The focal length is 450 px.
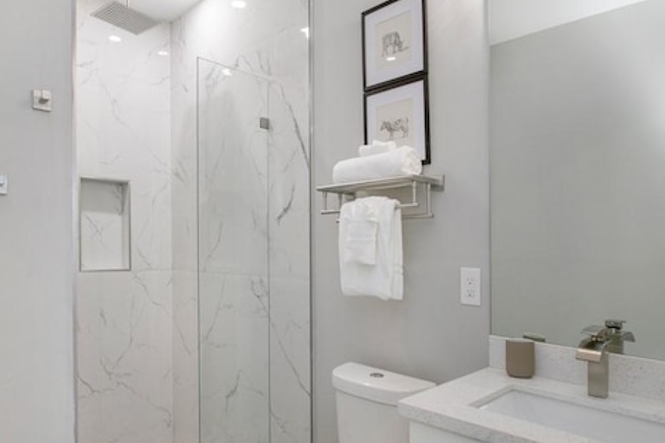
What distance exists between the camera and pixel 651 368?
4.02 ft

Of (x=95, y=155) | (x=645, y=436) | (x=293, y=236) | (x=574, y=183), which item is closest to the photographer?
(x=645, y=436)

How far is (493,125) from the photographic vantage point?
60.6 inches

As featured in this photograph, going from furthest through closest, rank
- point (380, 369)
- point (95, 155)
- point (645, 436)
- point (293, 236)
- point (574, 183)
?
point (95, 155) → point (293, 236) → point (380, 369) → point (574, 183) → point (645, 436)

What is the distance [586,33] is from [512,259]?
0.69m

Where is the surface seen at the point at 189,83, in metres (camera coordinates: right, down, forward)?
(-0.89, -0.86, 2.79)

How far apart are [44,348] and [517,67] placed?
72.0 inches

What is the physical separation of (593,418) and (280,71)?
1.91 meters

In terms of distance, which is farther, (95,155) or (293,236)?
(95,155)

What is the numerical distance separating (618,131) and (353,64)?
1.06 metres

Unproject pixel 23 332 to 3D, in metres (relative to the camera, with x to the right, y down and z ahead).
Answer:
(-1.04, 0.37, 1.42)

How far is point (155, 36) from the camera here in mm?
2906

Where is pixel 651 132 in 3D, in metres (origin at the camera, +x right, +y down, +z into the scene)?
(0.83, -0.23, 1.27)

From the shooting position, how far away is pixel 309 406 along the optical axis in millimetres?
2078

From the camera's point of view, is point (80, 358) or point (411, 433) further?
point (80, 358)

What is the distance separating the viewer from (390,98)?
5.99 ft

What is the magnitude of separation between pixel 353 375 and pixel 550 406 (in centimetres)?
66

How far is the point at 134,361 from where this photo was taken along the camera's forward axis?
2.65 meters

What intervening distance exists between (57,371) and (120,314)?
1.17 m

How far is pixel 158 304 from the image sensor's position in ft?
9.15

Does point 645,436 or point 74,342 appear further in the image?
point 74,342

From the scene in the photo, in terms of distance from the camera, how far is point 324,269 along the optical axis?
207 centimetres

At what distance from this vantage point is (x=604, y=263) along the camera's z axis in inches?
52.2
